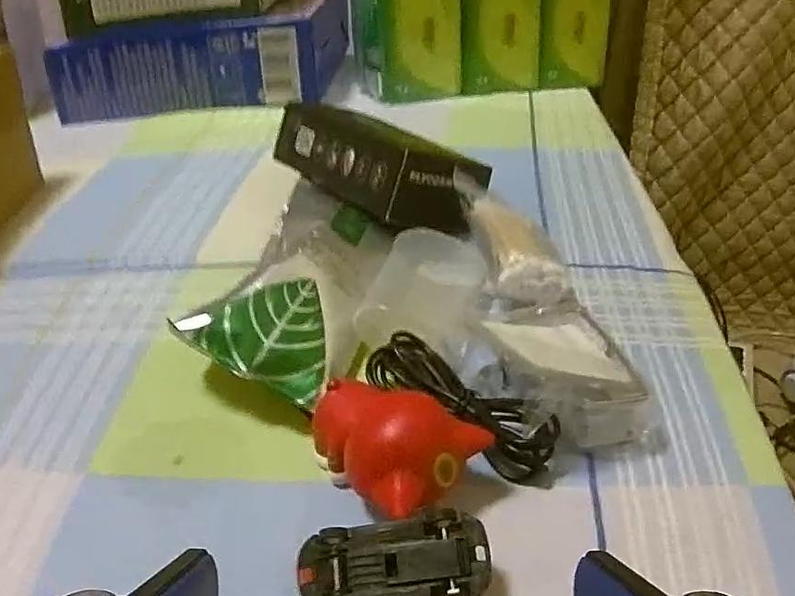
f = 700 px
**Using screen coordinates where y increases downward, is the dy needed to move a cursor from the figurine to the black toy car positive or negative?
A. positive
B. negative**
A

**Pulling a blind down over this picture from the top, which disappears first: the figurine or the black toy car?
A. the figurine
B. the black toy car**
A

